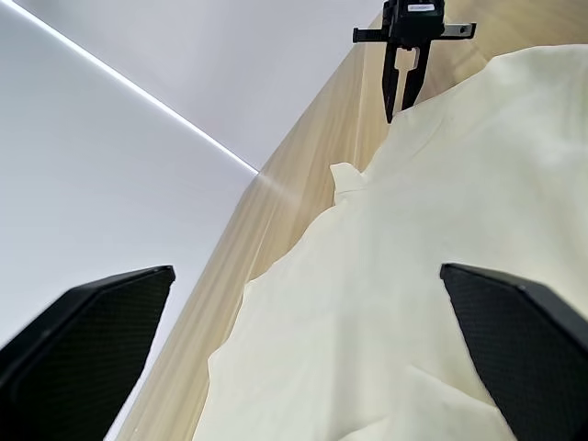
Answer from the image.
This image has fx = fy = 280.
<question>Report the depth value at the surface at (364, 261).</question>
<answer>The camera is 24.3 cm from the surface at (364, 261).</answer>
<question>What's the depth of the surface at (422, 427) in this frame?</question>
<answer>It's 13.7 cm away.</answer>
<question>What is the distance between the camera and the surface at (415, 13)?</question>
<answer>That's 24.3 cm.</answer>
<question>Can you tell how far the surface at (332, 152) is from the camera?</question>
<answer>That's 47.8 cm.</answer>
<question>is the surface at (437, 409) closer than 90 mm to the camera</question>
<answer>No</answer>
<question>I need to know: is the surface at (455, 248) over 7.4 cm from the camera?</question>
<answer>Yes</answer>
